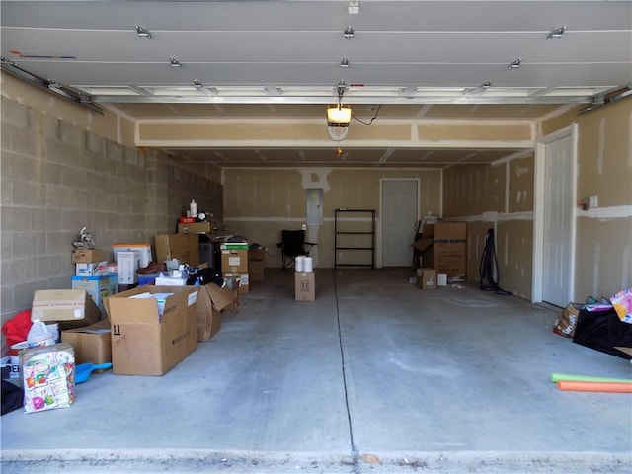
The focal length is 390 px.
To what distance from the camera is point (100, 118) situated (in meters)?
4.44

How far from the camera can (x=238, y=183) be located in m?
9.20

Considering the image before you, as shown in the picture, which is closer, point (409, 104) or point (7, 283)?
point (7, 283)

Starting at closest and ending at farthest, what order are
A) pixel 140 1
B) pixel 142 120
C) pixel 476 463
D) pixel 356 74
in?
pixel 476 463 < pixel 140 1 < pixel 356 74 < pixel 142 120

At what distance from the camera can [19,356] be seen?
96.8 inches

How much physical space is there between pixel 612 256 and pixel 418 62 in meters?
2.74

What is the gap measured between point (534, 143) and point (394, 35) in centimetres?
356

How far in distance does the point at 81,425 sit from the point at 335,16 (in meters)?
2.75

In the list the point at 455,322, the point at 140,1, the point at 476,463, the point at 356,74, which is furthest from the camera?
the point at 455,322

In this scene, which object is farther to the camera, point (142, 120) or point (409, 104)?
point (142, 120)

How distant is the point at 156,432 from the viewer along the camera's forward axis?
2033 millimetres

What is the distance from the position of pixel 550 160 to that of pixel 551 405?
3697mm

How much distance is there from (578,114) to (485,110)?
96 centimetres

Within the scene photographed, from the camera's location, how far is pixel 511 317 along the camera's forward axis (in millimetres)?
4523

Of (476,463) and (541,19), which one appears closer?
(476,463)

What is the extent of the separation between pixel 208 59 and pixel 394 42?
55.9 inches

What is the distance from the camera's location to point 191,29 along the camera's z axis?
2510 millimetres

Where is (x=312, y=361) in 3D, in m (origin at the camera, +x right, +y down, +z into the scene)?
(-0.03, 1.00, 3.08)

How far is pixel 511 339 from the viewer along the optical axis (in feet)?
12.1

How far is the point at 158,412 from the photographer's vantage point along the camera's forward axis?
224cm

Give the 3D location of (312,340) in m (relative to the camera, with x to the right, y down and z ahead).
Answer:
(-0.03, 0.98, 3.65)

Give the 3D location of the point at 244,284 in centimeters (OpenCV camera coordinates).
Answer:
(-111, 75, 601)

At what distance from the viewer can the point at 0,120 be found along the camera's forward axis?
293cm
